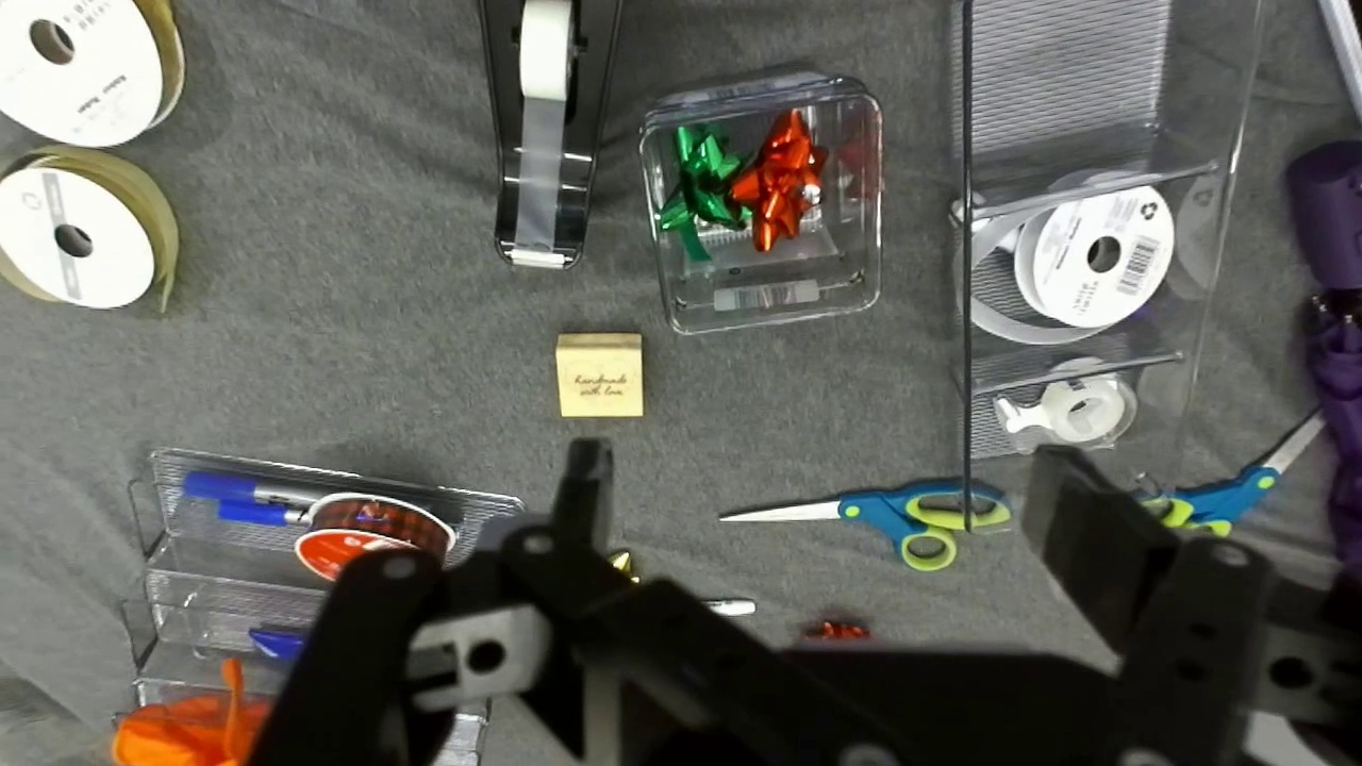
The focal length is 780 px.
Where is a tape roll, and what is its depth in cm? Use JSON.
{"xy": [1063, 400], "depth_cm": 50.0}
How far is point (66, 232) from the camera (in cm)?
43.5
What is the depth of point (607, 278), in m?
0.468
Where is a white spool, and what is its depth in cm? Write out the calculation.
Location: (1075, 265)
Edge pixels: (1016, 280), (1174, 246)
Size in pixels = sqrt((1174 - 1016)^2 + (280 - 246)^2) = 162 px
True size: about 8.9 cm
Distance from the camera = focal length * true size / size in pixels = 780 * 8.9 / 162 = 42.9 cm
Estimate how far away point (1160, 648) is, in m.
0.087
